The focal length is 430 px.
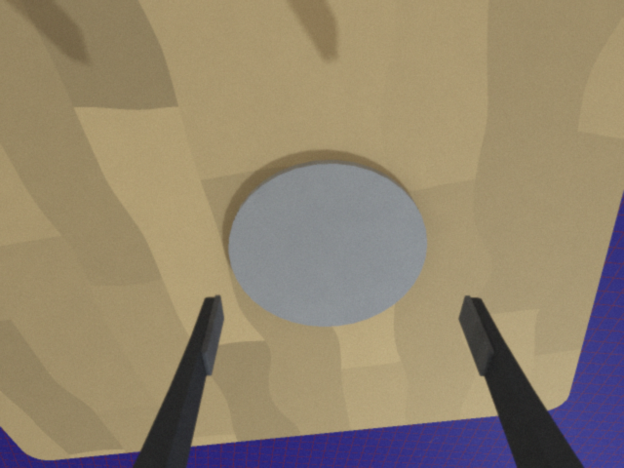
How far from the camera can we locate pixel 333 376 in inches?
9.75

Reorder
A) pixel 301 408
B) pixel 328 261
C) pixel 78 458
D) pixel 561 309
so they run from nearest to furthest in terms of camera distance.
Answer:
1. pixel 328 261
2. pixel 561 309
3. pixel 301 408
4. pixel 78 458

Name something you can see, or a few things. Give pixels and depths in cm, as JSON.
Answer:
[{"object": "coaster", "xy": [328, 243], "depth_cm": 19.3}]

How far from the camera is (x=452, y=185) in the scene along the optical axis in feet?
0.599

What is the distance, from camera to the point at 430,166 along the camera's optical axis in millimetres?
178

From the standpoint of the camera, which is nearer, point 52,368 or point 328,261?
point 328,261

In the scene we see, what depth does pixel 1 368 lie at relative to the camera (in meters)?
0.241

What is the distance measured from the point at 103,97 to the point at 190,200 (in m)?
0.050

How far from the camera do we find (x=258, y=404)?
0.260m

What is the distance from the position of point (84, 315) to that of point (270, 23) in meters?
0.168

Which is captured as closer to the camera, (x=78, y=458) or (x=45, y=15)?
(x=45, y=15)

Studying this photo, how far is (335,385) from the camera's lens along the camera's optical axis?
0.252 m

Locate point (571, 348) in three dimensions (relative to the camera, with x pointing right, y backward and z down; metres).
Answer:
(0.142, -0.237, 0.063)

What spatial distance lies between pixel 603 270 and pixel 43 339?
0.934ft

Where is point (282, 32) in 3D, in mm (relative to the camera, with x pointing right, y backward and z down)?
(-10, -150, -70)

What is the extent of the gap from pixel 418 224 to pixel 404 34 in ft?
0.251

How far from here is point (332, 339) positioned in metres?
0.231

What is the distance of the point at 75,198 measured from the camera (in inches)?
7.24
